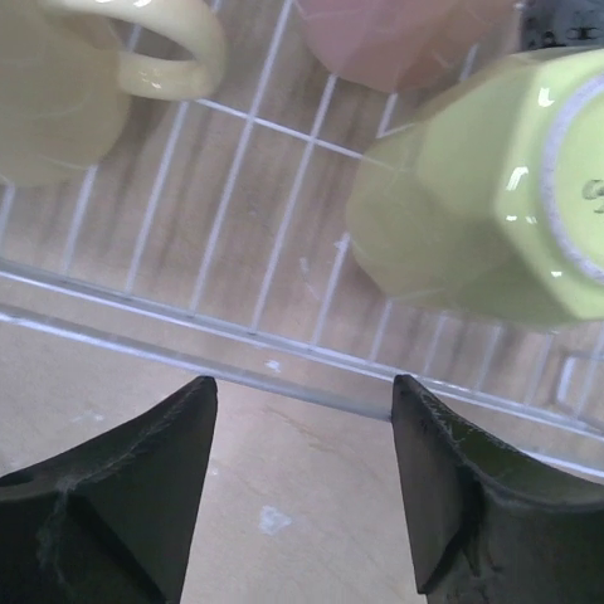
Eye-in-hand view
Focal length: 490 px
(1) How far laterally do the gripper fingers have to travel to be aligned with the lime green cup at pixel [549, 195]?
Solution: 5.3 centimetres right
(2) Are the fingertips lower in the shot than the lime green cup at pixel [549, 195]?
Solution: yes
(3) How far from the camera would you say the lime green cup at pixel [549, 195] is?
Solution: 10.0 centimetres
